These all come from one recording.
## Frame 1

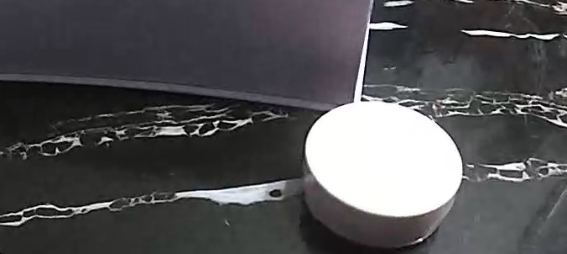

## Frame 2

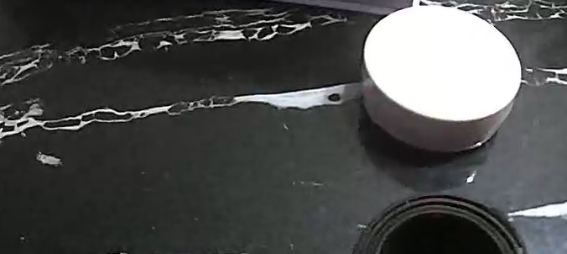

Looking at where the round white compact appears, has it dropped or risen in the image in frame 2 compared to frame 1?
risen
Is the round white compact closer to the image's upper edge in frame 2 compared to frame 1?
yes
